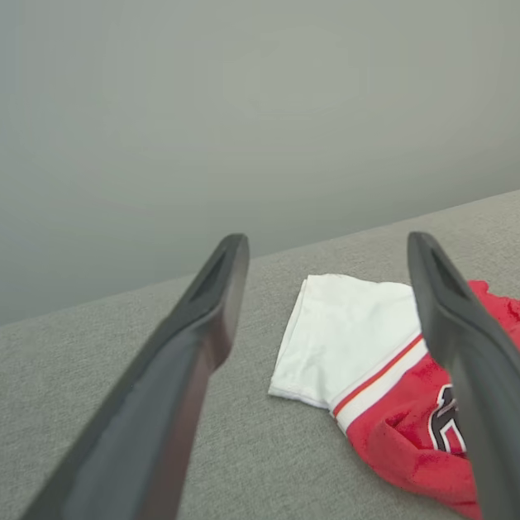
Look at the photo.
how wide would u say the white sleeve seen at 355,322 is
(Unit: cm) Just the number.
7.9
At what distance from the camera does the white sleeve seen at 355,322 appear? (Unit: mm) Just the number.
310
